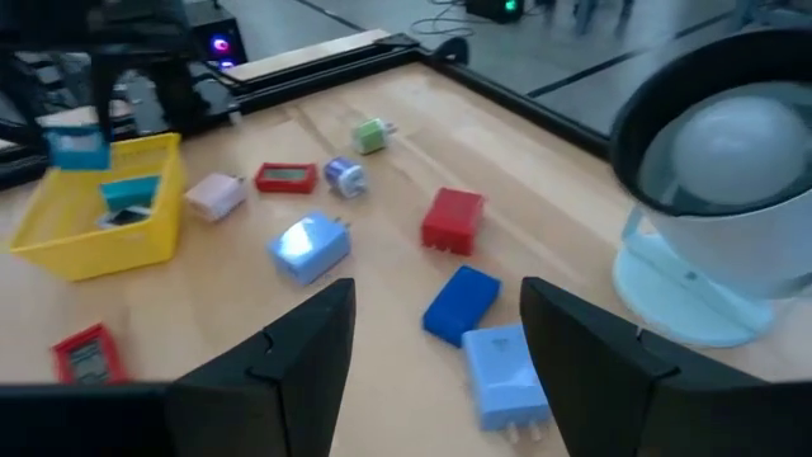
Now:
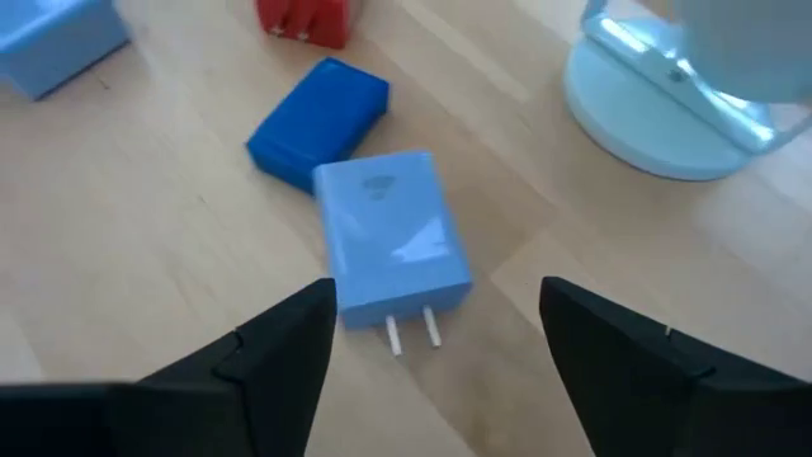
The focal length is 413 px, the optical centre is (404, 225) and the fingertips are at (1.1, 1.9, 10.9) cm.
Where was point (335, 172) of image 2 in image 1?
[475, 335]
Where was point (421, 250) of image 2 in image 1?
[525, 382]
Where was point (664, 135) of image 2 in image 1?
[685, 315]
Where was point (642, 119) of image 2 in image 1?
[669, 305]
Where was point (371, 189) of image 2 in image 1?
[495, 345]
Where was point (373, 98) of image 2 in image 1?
[491, 290]
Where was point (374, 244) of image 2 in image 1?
[499, 377]
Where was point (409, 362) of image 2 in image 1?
[520, 450]
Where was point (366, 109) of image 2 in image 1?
[487, 297]
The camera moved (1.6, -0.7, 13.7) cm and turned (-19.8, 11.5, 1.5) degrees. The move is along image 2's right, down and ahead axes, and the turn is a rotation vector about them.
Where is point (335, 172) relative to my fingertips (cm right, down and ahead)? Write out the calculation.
Same point in image 1: (475, 335)
Lens distortion: small
With the camera's turn undone = (475, 335) rotated by (19.8, -11.5, -1.5) degrees = (391, 188)
Shift in x = 391 − 335 = 56 px
Pixels from centre = 391 − 404 = -13 px
Depth = (focal length × move right − pixels from centre × move ahead) ÷ shift = (413 × 1.6 − (-13) × 13.7) ÷ 56 = (660.8 − (-178.1)) ÷ 56 = 838.9 ÷ 56 = 15.0 cm
Right of the camera = (x − centre x) × depth ÷ focal length = (335 − 404) × 15.0 ÷ 413 = -2.5 cm
Down from the camera = (y − centre y) × depth ÷ focal length = (172 − 225) × 15.0 ÷ 413 = -1.9 cm
From the fingertips = (right, down, depth) − fingertips = (-2.5, -1.9, 15.0) − (1.1, 1.9, 10.9) = (-3.6, -3.8, 4.1) cm
Between the fingers? no
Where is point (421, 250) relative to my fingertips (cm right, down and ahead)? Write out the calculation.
Same point in image 1: (525, 382)
Lens distortion: small
With the camera's turn undone = (525, 382) rotated by (19.8, -11.5, -1.5) degrees = (435, 227)
Shift in y = 227 − 250 = -23 px
Pixels from centre = 227 − 225 = 2 px
Depth = (focal length × move down − pixels from centre × move ahead) ÷ shift = (413 × (-0.7) − 2 × 13.7) ÷ (-23) = (-289.1 − 27.4) ÷ (-23) = -316.5 ÷ (-23) = 13.8 cm
Right of the camera = (x − centre x) × depth ÷ focal length = (421 − 404) × 13.8 ÷ 413 = 0.6 cm
Down from the camera = (y − centre y) × depth ÷ focal length = (250 − 225) × 13.8 ÷ 413 = 0.8 cm
From the fingertips = (right, down, depth) − fingertips = (0.6, 0.8, 13.8) − (1.1, 1.9, 10.9) = (-0.5, -1.1, 2.9) cm
Between the fingers? no
